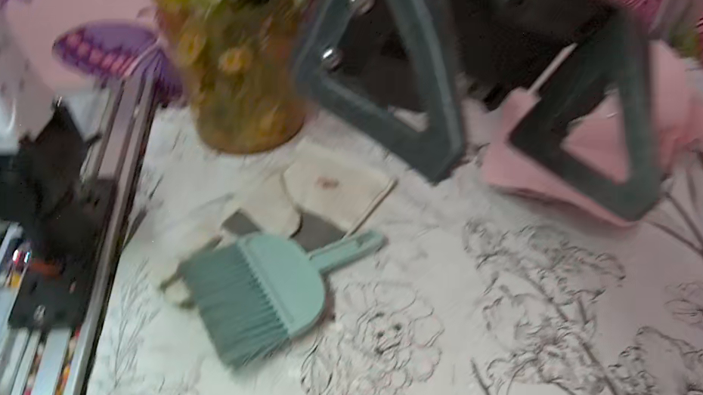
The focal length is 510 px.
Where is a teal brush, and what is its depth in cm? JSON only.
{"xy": [259, 292], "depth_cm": 46.4}
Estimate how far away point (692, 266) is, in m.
0.459
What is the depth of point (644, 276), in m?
0.458
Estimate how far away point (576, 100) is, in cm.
21.9
